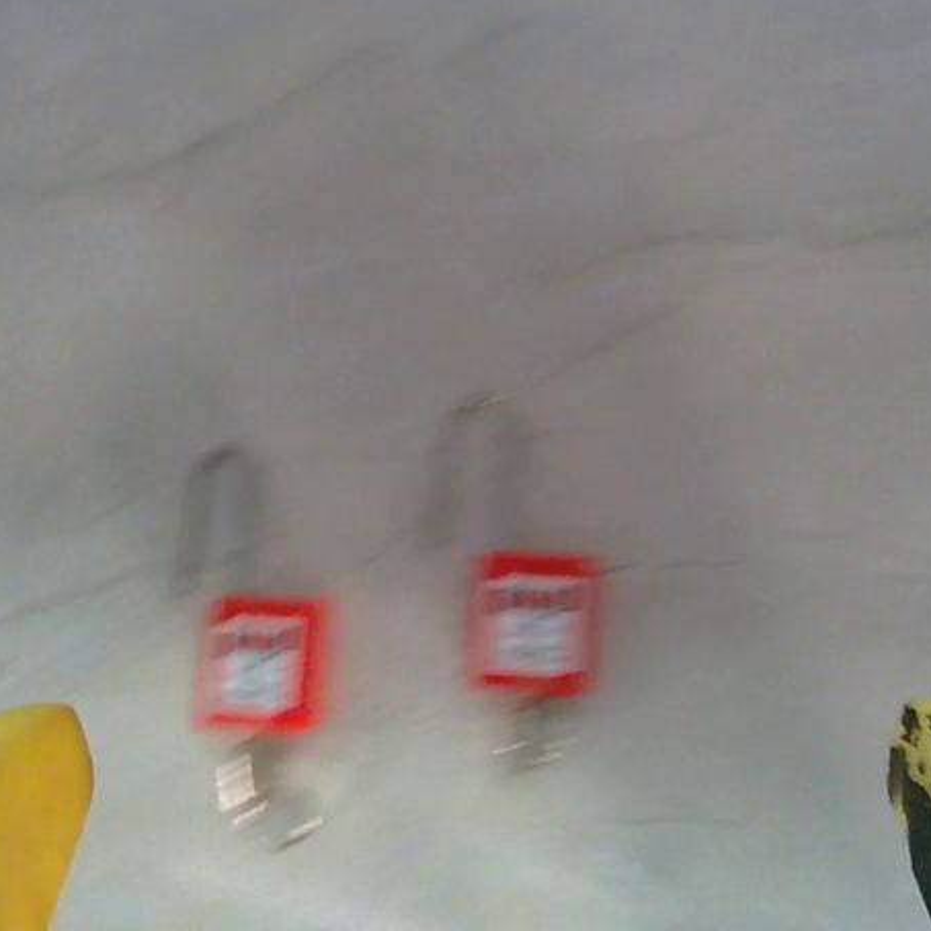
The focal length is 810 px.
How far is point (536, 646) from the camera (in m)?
0.261
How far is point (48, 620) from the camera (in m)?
0.318
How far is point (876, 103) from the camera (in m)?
0.299
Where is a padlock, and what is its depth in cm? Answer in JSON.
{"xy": [259, 690], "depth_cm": 27.8}
